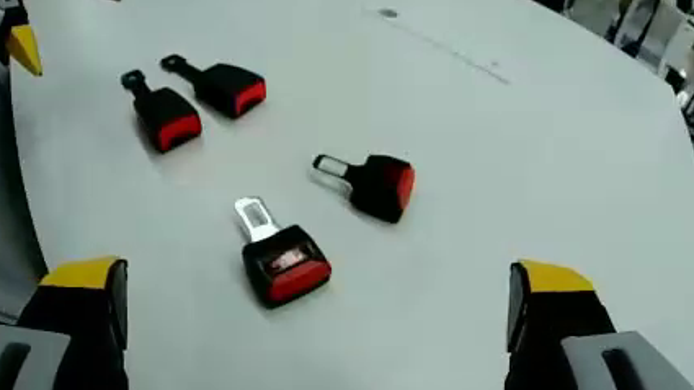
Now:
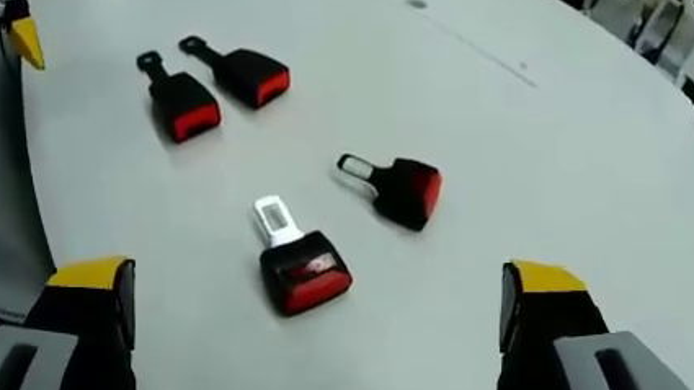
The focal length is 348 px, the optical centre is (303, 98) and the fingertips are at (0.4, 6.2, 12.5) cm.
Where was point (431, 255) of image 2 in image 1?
[410, 245]
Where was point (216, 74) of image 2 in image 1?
[196, 88]
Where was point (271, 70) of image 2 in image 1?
[248, 82]
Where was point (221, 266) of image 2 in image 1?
[206, 262]
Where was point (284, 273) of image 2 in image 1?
[266, 266]
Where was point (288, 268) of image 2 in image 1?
[269, 261]
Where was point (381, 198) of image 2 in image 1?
[356, 193]
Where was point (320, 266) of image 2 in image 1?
[301, 259]
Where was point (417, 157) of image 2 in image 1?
[389, 153]
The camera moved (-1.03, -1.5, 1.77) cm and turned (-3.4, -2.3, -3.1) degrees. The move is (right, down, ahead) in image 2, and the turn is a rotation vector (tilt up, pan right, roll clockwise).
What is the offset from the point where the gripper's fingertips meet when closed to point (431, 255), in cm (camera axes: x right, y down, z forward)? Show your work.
In image 1: (410, 245)
Lens distortion: too large to triangulate
Depth by eye ≈ 24.1 cm
Right of the camera ≈ 10.1 cm
Down from the camera ≈ 12.4 cm
From the fingertips = (right, down, depth) - fingertips = (10.1, 12.4, 24.1) - (0.4, 6.2, 12.5) = (9.7, 6.2, 11.6) cm
If I closed now, would that point be between the fingertips? no
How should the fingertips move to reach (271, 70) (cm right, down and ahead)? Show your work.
In image 1: (248, 82)
Lens distortion: too large to triangulate
Depth by eye ≈ 34.4 cm
Right of the camera = (x - centre x) * depth / focal length = (271 - 303) * 34.4 / 348 = -3.2 cm
Down from the camera = (y - centre y) * depth / focal length = (70 - 98) * 34.4 / 348 = -2.8 cm
From the fingertips = (right, down, depth) - fingertips = (-3.2, -2.8, 34.4) - (0.4, 6.2, 12.5) = (-3.6, -9.0, 21.9) cm
If I closed now, would that point be between the fingertips? no
